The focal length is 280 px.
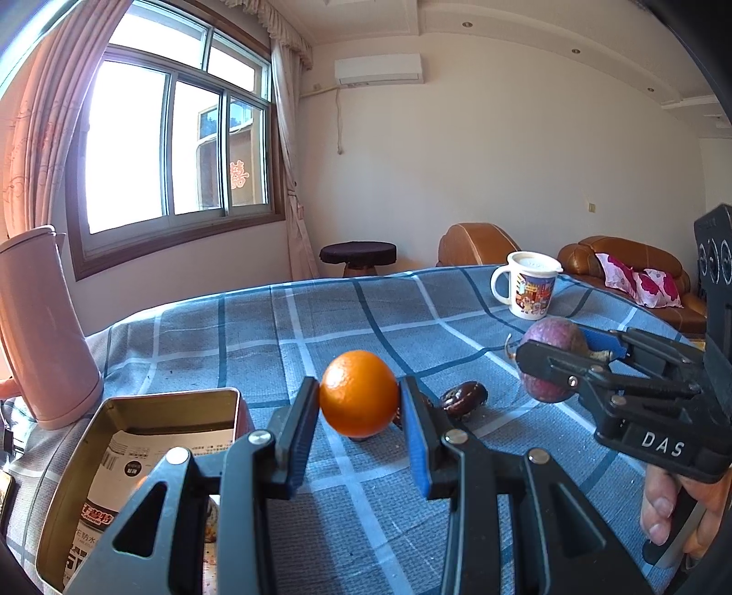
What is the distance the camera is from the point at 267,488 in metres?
0.06

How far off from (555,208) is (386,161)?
64.77 inches

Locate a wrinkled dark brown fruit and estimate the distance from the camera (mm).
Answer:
(463, 396), 211 mm

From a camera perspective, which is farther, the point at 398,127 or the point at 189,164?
the point at 398,127

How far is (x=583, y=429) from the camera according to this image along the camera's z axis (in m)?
0.18

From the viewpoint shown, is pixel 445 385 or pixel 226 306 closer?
pixel 445 385

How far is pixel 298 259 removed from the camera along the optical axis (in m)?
2.38

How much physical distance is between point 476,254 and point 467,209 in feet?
3.96

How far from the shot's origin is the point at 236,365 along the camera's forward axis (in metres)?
0.31

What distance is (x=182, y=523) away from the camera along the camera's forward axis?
43 mm

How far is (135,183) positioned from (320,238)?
1800mm

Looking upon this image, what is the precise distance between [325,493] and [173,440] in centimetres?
14.7

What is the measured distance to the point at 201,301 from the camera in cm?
37.5

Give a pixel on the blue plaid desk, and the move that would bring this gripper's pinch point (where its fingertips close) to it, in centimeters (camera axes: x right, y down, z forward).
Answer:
[320, 321], offset (-5.1, -2.3, 24.7)

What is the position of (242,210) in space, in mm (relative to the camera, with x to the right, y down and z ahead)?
(-824, -730, 1783)

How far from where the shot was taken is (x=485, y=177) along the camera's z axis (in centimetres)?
206.9

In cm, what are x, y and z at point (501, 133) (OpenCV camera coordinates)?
(128.2, -160.1, 186.8)

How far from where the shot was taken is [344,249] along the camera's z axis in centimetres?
213.1

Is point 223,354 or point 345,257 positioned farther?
point 345,257
